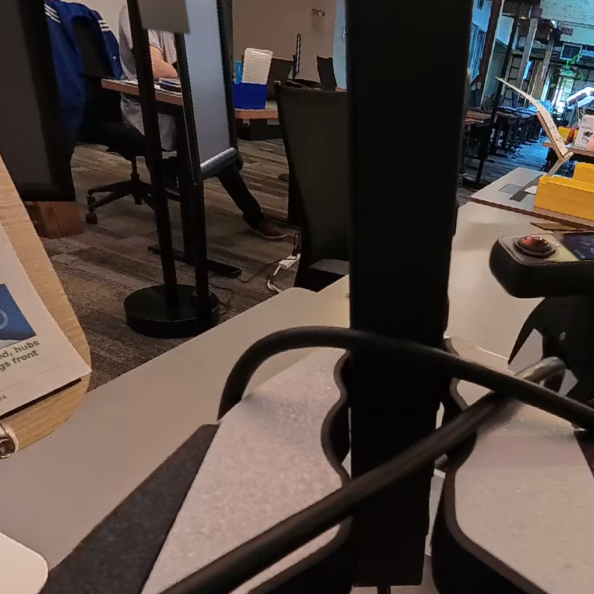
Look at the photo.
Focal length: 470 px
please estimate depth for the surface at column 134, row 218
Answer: About 3476 millimetres
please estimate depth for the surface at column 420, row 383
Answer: About 105 millimetres
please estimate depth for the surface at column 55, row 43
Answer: About 3048 millimetres
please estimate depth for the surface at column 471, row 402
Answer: About 93 millimetres
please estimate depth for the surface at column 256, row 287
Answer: About 2597 millimetres
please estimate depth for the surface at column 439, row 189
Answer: About 93 millimetres
